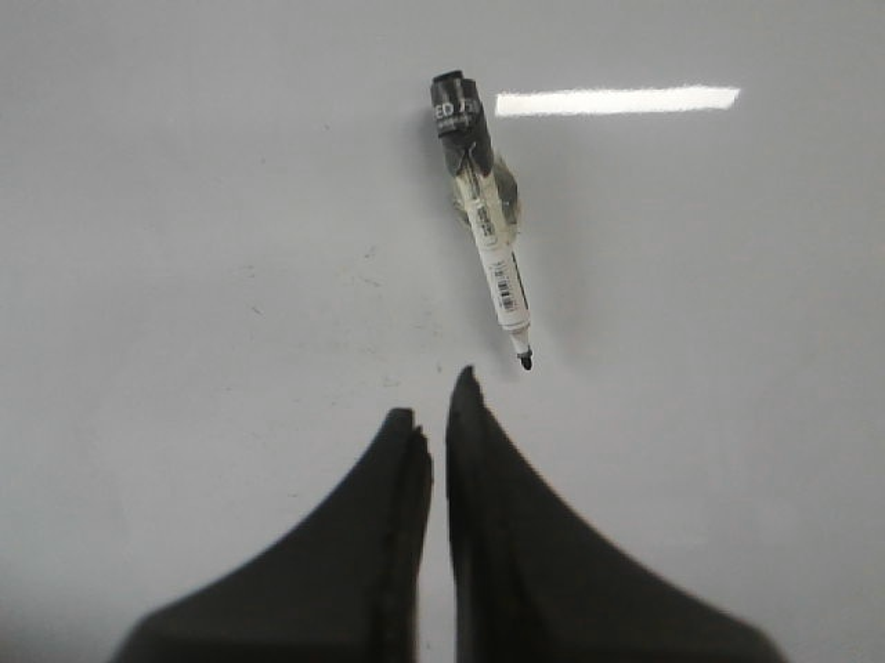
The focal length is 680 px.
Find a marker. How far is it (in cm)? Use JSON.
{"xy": [484, 185], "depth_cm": 27.8}
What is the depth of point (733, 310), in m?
0.325
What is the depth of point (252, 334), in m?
0.329
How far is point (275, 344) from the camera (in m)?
0.330
